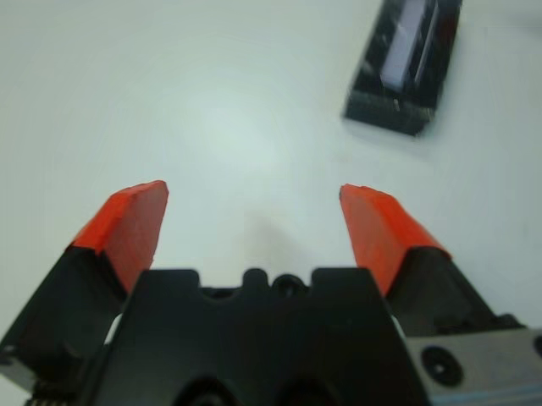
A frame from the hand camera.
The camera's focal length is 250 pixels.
Question: Less than 20 inches between the lens and pixel (350, 136)? (yes/no)
Answer: yes

Question: how far is it pixel (478, 367) to pixel (450, 295)
Reply in plain English.
Answer: My estimate is 0.8 inches.

Question: Based on this photo, what's the distance between pixel (266, 72) and pixel (208, 46)? Reply in plain English.
Answer: Estimated: 2.2 inches.

Question: the depth at pixel (478, 367)? Reply in plain English.
Answer: 1.8 inches.

Question: Any idea how far pixel (350, 136) is from pixel (358, 168)? Reply in plain English.
Answer: Roughly 1.0 inches.

Question: which of pixel (358, 168) and pixel (160, 74) does the camera see from farther away
Reply in plain English.
Answer: I think pixel (160, 74).

